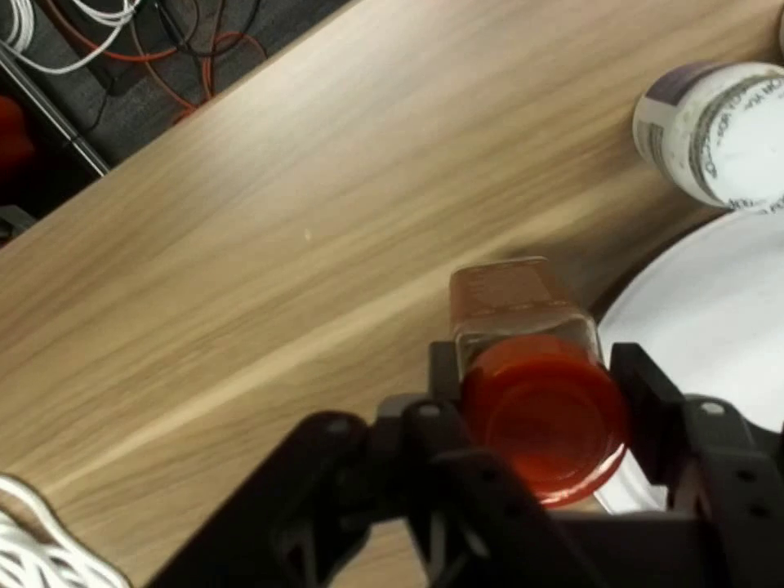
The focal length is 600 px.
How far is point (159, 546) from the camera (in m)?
0.382
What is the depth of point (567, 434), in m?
0.149
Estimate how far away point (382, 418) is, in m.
0.131
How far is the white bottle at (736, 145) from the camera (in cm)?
18.8
